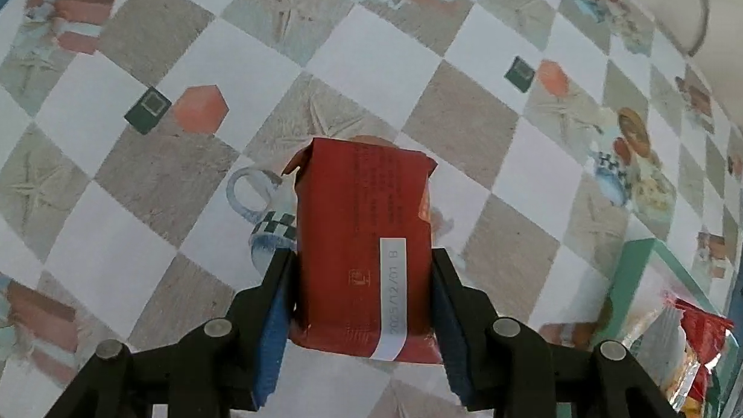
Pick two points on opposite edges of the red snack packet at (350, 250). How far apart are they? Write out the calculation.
Real span ≈ 4.0 cm
Edges: (298, 252), (430, 249)
Span in the image = √((430 − 298)² + (252 − 249)²) = 132 px
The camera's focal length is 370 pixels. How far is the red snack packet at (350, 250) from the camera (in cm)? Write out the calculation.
Depth = focal length × real span ÷ span in the image = 370 × 4.0 ÷ 132 = 11.2 cm
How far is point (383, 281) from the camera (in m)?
0.104
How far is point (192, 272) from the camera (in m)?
0.173
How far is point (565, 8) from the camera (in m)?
0.277
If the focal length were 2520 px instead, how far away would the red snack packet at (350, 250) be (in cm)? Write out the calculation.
Depth = focal length × real span ÷ span in the image = 2520 × 4.0 ÷ 132 = 76.4 cm
